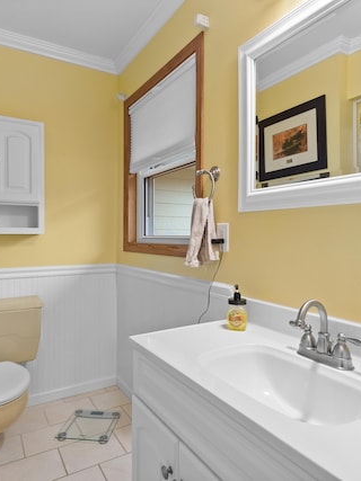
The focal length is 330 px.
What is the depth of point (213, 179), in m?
1.553
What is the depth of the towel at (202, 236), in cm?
150.8
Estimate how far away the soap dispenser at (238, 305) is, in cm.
123.1
